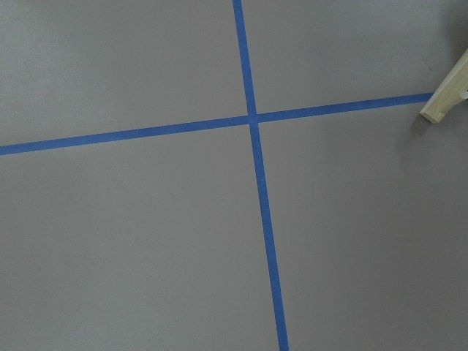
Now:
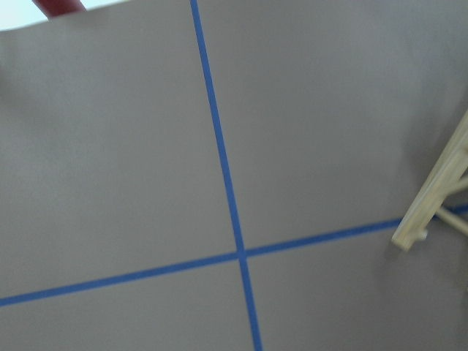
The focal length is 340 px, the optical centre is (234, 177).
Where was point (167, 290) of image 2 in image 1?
[165, 153]
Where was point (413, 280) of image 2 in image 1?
[437, 157]
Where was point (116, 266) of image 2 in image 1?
[107, 123]
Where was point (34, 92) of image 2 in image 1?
out of view
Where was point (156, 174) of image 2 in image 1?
[157, 22]
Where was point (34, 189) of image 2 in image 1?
[9, 29]
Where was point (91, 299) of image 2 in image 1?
[76, 157]
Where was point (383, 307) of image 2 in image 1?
[403, 183]
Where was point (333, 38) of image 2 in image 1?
out of view
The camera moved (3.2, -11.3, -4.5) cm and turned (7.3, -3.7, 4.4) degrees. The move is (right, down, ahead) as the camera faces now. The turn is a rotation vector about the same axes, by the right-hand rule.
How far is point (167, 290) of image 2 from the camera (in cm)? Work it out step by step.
Same point in image 1: (165, 153)
Lens distortion: small
Corrected for the turn = (165, 153) rotated by (-7.3, 3.7, -4.4) degrees = (188, 201)
Shift in y = 201 − 290 = -89 px
Pixels from centre = 201 − 177 = 24 px
Depth = (focal length × move down − pixels from centre × move ahead) / shift = (340 × (-11.3) − 24 × (-4.5)) / (-89) = (-3842 − (-108)) / (-89) = -3734 / (-89) = 42.0 cm
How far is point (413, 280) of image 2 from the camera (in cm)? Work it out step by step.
Same point in image 1: (437, 157)
Lens distortion: small
Corrected for the turn = (437, 157) rotated by (-7.3, 3.7, -4.4) degrees = (467, 183)
Shift in y = 183 − 280 = -97 px
Pixels from centre = 183 − 177 = 6 px
Depth = (focal length × move down − pixels from centre × move ahead) / shift = (340 × (-11.3) − 6 × (-4.5)) / (-97) = (-3842 − (-27)) / (-97) = -3815 / (-97) = 39.3 cm
